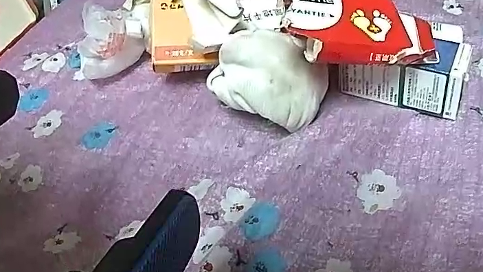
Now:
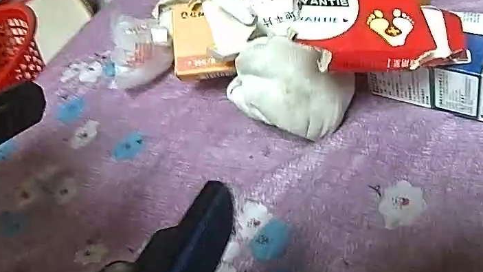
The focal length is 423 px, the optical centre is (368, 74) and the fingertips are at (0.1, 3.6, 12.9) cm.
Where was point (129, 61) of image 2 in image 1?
[100, 51]
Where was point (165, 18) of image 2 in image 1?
[139, 10]
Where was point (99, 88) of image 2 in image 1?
[63, 79]
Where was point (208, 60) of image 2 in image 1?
[186, 51]
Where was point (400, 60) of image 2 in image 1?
[381, 55]
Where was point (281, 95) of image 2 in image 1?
[265, 84]
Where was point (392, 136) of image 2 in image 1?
[367, 128]
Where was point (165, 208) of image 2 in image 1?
[140, 196]
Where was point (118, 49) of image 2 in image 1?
[89, 39]
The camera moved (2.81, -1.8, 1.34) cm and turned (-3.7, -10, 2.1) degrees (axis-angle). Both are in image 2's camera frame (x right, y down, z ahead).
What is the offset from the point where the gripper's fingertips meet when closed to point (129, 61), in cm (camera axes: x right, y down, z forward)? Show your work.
Match in image 1: (100, 51)
Lens distortion: too large to triangulate
Depth ~ 26.4 cm
Right of the camera ~ -16.9 cm
Down from the camera ~ -0.9 cm
Offset = (right, down, depth) - fingertips = (-16.9, -0.9, 26.4) - (0.1, 3.6, 12.9) = (-17.0, -4.5, 13.5) cm
Would closing now pinch that exact spot? no
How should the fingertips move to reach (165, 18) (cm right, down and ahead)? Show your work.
Match in image 1: (139, 10)
Lens distortion: too large to triangulate
Depth ~ 27.6 cm
Right of the camera ~ -14.5 cm
Down from the camera ~ -4.0 cm
Offset = (right, down, depth) - fingertips = (-14.5, -4.0, 27.6) - (0.1, 3.6, 12.9) = (-14.6, -7.6, 14.7) cm
Would closing now pinch that exact spot? no
